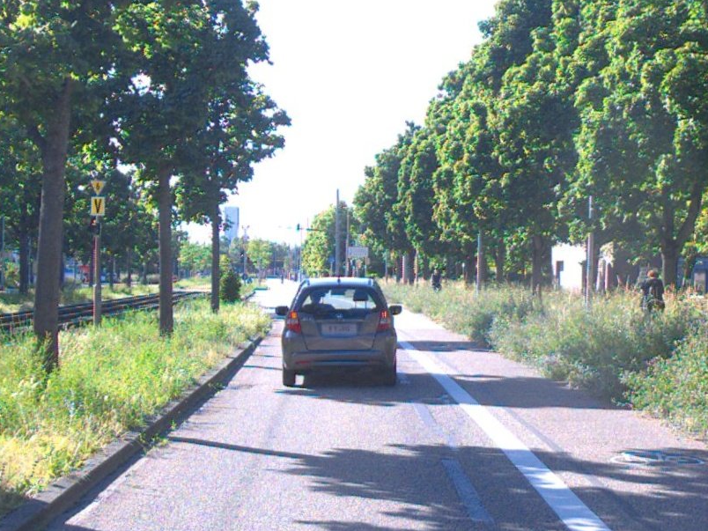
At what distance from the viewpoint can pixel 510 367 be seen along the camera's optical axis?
24729 millimetres

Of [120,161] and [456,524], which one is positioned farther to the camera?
[120,161]

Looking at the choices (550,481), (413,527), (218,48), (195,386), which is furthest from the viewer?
(218,48)

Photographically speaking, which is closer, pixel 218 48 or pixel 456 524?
pixel 456 524

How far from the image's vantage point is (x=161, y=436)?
1383 cm

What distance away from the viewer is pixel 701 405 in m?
13.4

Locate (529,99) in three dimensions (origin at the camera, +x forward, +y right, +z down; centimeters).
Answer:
(3824, 475, -427)

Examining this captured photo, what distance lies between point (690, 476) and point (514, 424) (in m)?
4.13

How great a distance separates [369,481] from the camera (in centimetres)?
1093

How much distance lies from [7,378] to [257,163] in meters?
25.2

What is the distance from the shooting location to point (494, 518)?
9314mm

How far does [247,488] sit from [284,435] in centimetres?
351

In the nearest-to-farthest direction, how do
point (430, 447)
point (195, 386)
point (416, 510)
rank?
point (416, 510) → point (430, 447) → point (195, 386)

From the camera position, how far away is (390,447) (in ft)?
43.5

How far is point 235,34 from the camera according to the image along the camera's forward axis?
24997mm

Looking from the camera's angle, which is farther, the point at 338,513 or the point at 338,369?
the point at 338,369

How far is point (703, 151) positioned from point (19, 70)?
16827 millimetres

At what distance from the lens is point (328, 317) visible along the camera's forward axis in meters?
19.7

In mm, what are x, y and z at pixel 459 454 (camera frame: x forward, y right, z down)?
(12640, 940, 1612)

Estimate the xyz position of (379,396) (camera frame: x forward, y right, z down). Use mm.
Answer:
(18978, 335, 1669)

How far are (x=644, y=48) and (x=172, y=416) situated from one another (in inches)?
609

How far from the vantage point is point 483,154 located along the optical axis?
50.6m

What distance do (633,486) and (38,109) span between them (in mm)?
7595
